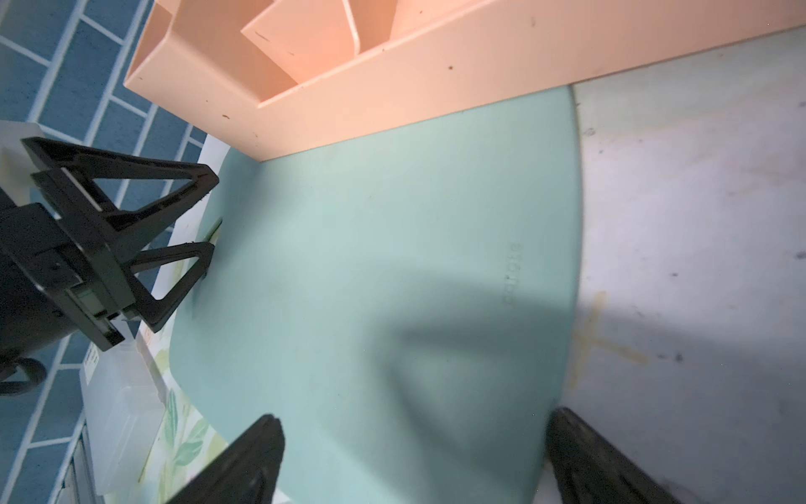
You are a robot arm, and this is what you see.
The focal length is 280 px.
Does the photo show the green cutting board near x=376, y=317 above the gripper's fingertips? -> Yes.
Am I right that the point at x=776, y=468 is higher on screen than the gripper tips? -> No.
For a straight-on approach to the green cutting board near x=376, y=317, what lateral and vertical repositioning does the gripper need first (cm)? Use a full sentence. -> To center the green cutting board on the tool axis, the gripper moves 1.3 cm to the left and 0.2 cm up.
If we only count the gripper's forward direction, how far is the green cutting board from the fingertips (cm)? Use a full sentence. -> The gripper's remaining advance to be level with the green cutting board is 4.6 cm.
